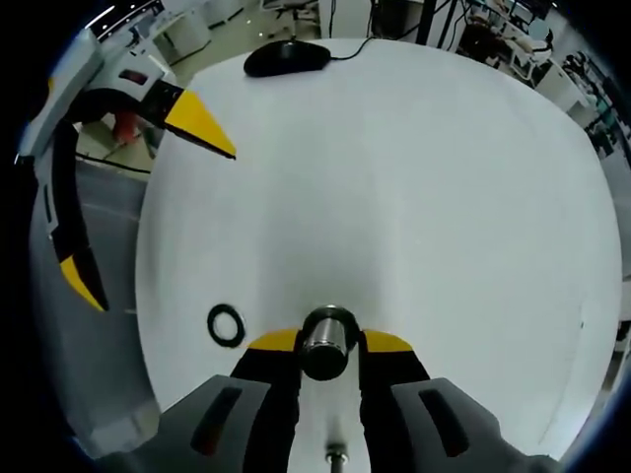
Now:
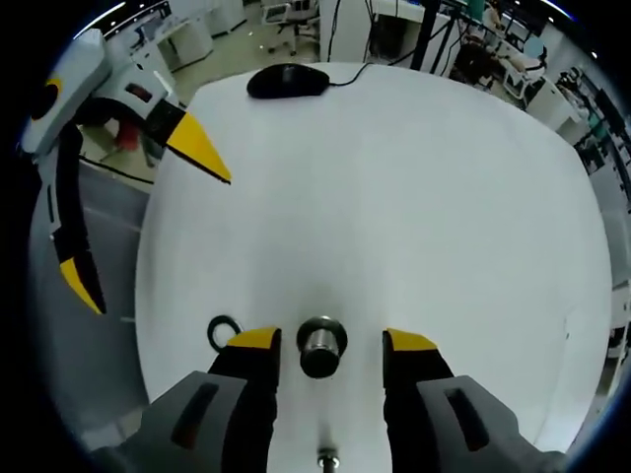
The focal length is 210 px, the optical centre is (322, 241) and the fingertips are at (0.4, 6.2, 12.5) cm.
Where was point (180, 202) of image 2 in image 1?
[180, 187]
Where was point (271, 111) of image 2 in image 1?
[271, 90]
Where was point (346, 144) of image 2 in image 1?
[351, 117]
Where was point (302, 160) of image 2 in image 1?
[305, 135]
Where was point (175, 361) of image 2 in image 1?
[179, 353]
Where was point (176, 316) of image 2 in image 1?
[178, 307]
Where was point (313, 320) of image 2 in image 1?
[319, 310]
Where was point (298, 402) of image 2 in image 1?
[309, 397]
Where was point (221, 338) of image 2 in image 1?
[221, 329]
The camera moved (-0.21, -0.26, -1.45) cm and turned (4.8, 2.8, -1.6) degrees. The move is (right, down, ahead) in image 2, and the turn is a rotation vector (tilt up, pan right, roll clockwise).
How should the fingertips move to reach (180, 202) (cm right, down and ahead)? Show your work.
Match in image 1: (180, 187)
Lens distortion: too large to triangulate
Estimated depth ~ 18.6 cm
Right of the camera ~ -15.3 cm
Down from the camera ~ -4.2 cm
From the fingertips = (right, down, depth) - fingertips = (-15.3, -4.2, 18.6) - (0.4, 6.2, 12.5) = (-15.7, -10.4, 6.1) cm
Would closing now pinch that exact spot? no
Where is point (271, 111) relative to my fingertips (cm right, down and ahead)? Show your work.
Match in image 1: (271, 90)
Lens distortion: too large to triangulate
Estimated depth ~ 21.7 cm
Right of the camera ~ -6.3 cm
Down from the camera ~ -16.0 cm
From the fingertips = (right, down, depth) - fingertips = (-6.3, -16.0, 21.7) - (0.4, 6.2, 12.5) = (-6.7, -22.2, 9.2) cm
Would closing now pinch that exact spot? no
